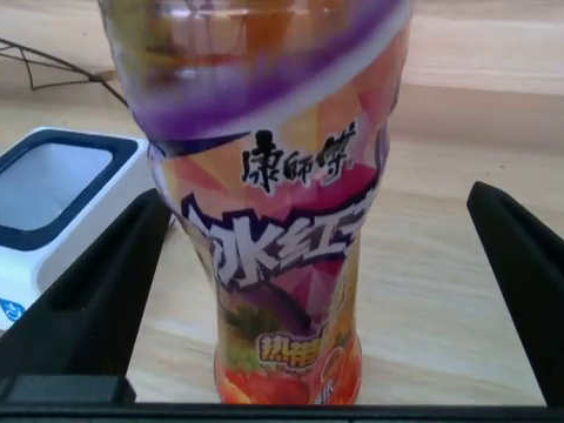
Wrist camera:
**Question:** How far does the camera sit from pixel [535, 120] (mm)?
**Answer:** Roughly 375 millimetres.

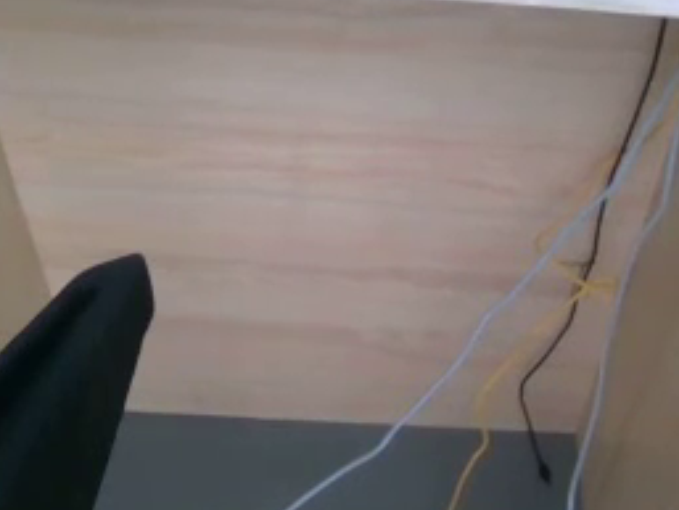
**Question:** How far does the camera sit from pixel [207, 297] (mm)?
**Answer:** Roughly 1209 millimetres.

